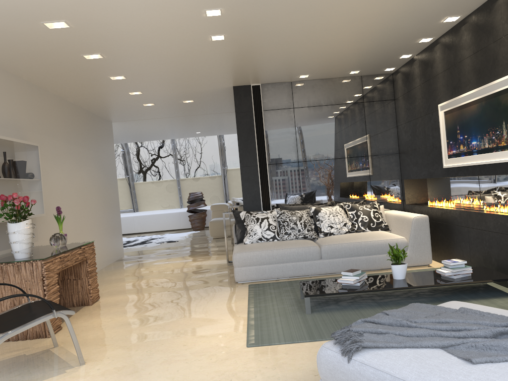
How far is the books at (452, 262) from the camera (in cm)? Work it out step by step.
Edge pixels: (441, 263), (466, 261)
Real size ≈ 25.3 cm
Apparent size = √((466 − 441)² + (263 − 261)²) = 25 px
Focal length ≈ 440 px
Depth = focal length × real size ÷ apparent size = 440 × 25.3 ÷ 25 = 445.3 cm
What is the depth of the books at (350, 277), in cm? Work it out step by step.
Edge pixels: (338, 279), (364, 279)
Real size ≈ 26.9 cm
Apparent size = 364 − 338 = 26 px
Depth = focal length × real size ÷ apparent size = 440 × 26.9 ÷ 26 = 455.2 cm
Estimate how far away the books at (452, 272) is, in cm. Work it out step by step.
Edge pixels: (436, 272), (472, 270)
Real size ≈ 36.6 cm
Apparent size = √((472 − 436)² + (272 − 270)²) = 36 px
Depth = focal length × real size ÷ apparent size = 440 × 36.6 ÷ 36 = 447.3 cm
